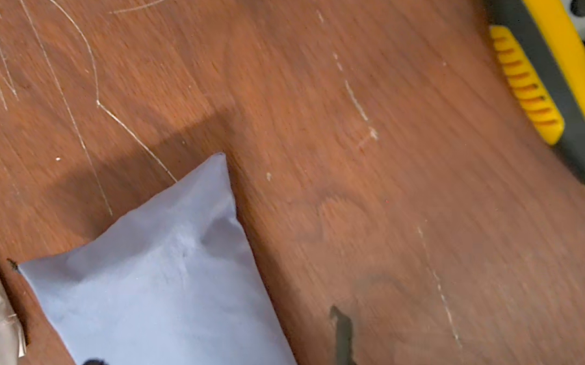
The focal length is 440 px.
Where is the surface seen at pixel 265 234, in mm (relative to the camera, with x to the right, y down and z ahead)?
(-12, 18, 171)

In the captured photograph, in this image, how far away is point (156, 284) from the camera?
0.16 metres

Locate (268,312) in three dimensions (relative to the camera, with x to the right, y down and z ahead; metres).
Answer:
(-0.011, 0.045, 0.171)

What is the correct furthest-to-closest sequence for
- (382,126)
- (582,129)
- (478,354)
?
(478,354) → (382,126) → (582,129)

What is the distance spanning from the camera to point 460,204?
0.16 metres

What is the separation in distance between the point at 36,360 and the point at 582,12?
9.48 inches

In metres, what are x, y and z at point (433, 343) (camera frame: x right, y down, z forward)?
(0.050, 0.054, 0.177)

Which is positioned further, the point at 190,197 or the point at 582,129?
the point at 190,197

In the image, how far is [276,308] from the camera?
17.7cm

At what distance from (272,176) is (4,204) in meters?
0.12

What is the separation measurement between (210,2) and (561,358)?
0.17m

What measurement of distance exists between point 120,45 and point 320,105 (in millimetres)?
78

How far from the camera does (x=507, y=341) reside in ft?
0.56

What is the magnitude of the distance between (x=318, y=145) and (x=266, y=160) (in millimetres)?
20

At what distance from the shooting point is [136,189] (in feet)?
0.56

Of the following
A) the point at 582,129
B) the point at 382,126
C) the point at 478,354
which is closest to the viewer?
the point at 582,129

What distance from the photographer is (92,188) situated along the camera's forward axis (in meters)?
0.17

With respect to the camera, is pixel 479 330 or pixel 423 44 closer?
pixel 423 44

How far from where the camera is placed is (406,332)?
0.580 ft

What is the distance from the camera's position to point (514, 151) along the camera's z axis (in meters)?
0.15

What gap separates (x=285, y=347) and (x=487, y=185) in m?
0.09

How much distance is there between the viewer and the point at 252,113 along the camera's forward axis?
158 millimetres
